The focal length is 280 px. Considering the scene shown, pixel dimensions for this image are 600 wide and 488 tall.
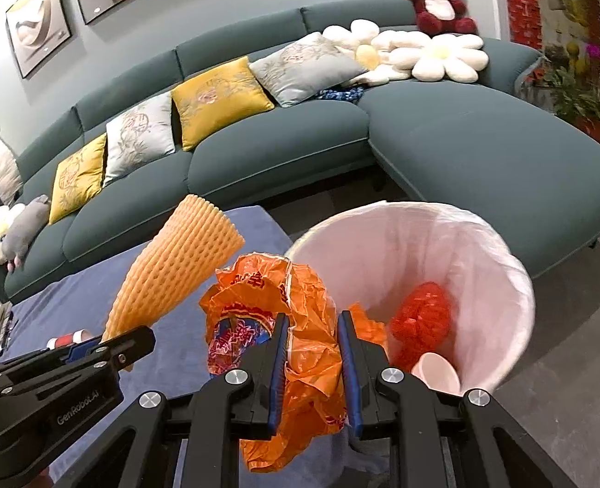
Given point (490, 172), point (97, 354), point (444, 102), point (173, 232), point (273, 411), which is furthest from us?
point (444, 102)

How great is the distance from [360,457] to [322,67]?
1.29 meters

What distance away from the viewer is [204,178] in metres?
0.97

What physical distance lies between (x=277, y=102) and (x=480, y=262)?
3.790 ft

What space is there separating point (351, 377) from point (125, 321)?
144 millimetres

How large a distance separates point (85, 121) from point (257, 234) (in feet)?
5.26

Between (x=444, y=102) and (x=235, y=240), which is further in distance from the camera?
(x=444, y=102)

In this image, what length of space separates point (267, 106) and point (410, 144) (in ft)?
2.25

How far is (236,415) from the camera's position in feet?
0.22

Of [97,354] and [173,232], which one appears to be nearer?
[97,354]

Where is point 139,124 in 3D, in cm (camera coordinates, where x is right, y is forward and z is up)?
(-77.2, 112.6, 57.1)

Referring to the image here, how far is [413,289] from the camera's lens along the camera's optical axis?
0.38 metres

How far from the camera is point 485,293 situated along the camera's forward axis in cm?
26.8

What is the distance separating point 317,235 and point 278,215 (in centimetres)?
96.1

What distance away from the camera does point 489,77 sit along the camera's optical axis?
3.138 ft

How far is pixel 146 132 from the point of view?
1.12 m

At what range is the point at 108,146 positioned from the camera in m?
1.17

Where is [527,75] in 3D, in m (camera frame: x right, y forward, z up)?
(1.037, 0.828, 0.797)

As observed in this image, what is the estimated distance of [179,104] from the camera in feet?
3.90

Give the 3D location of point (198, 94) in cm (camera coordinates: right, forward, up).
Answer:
(-47.3, 113.5, 68.8)

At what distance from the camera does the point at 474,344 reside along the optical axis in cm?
28.8

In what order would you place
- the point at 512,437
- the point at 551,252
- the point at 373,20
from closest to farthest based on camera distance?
the point at 512,437, the point at 551,252, the point at 373,20

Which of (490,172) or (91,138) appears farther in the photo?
(91,138)
